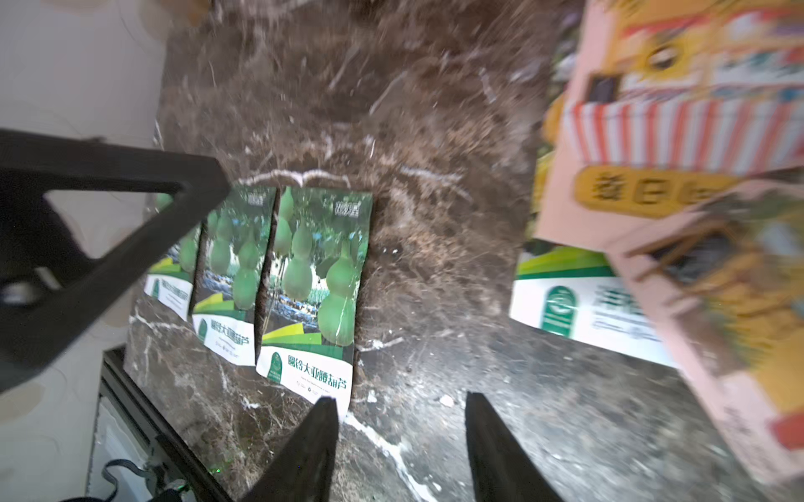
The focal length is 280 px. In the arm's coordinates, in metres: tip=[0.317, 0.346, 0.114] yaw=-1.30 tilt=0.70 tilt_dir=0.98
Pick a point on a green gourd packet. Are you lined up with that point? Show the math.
Green gourd packet: at (311, 287)
Going straight down, the gripper lands at: (477, 339)
Error right in the picture ~ -0.144 m
Error up in the picture ~ 0.027 m
Picture right, in the arm's axes = (cos(yaw), sin(yaw)) = (cos(-1.30), sin(-1.30)) = (0.267, -0.964)
Picture up, in the arm's axes = (-sin(yaw), cos(yaw)) = (0.964, 0.267)
Move = error right * picture right + error up * picture up = -0.144 * (0.267, -0.964) + 0.027 * (0.964, 0.267) = (-0.012, 0.146) m
Target = tip + move = (0.317, 0.346) + (-0.012, 0.146) = (0.305, 0.492) m
Distance to move = sqrt((-0.012)**2 + 0.146**2) = 0.146 m
Lined up (within 0.02 m)? 0.146 >= 0.02, so no
